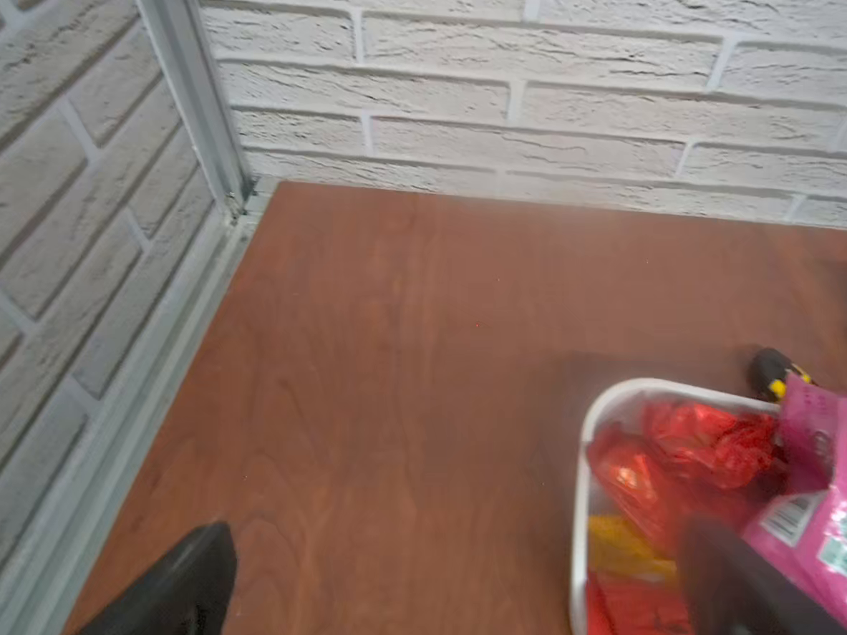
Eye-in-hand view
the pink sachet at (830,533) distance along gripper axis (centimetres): 8
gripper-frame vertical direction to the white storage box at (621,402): down
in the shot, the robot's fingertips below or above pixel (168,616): above
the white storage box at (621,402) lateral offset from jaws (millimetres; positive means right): 102
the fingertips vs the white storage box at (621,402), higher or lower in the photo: lower
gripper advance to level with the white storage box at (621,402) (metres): 0.17
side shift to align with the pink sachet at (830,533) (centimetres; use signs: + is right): 17
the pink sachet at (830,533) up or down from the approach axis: down
